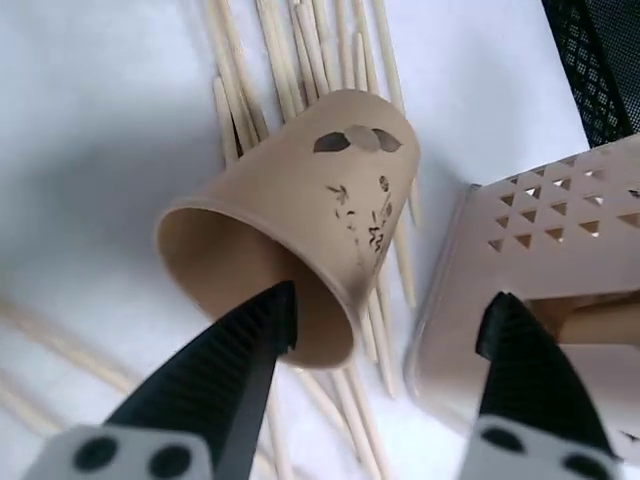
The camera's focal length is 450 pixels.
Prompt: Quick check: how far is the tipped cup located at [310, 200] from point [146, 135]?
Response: 9.0 centimeters

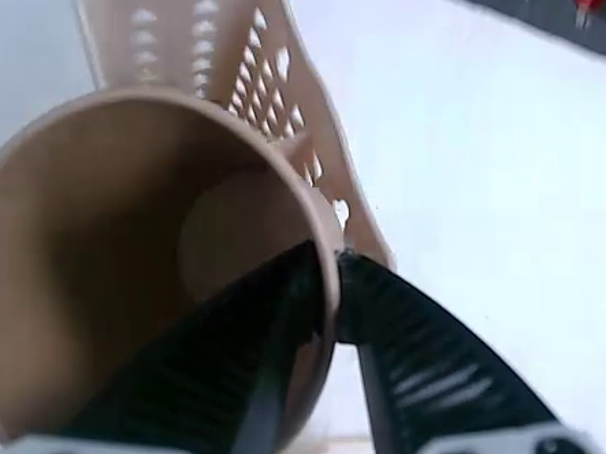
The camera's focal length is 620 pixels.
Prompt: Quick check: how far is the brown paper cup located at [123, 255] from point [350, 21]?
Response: 28.6 centimeters

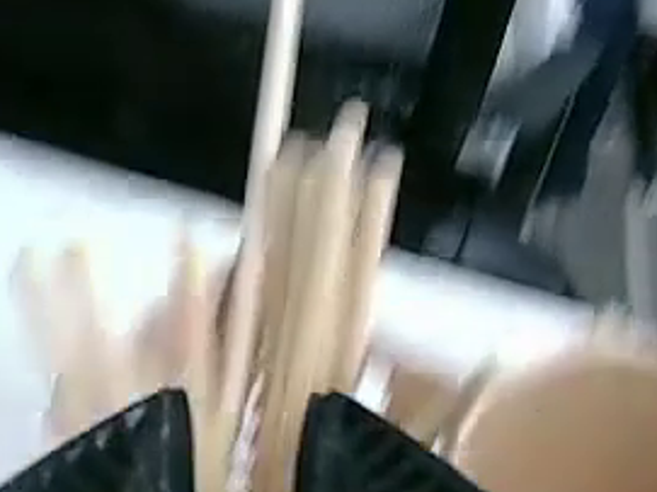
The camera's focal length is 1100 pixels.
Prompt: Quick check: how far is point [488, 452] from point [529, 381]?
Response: 1.3 centimeters

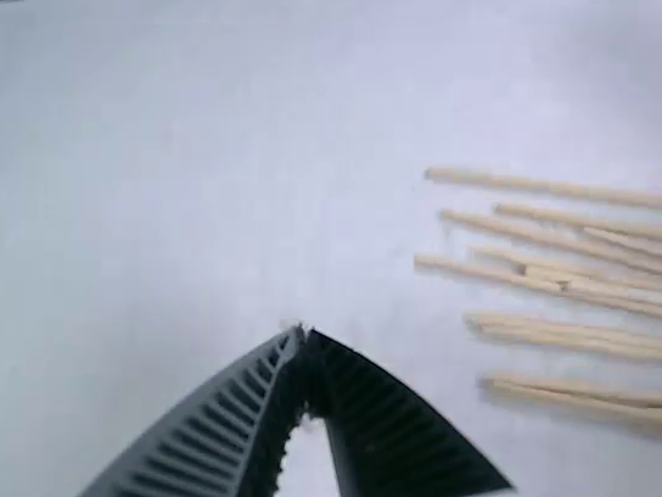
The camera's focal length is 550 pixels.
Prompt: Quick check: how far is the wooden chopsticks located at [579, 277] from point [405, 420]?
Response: 17.6 centimeters

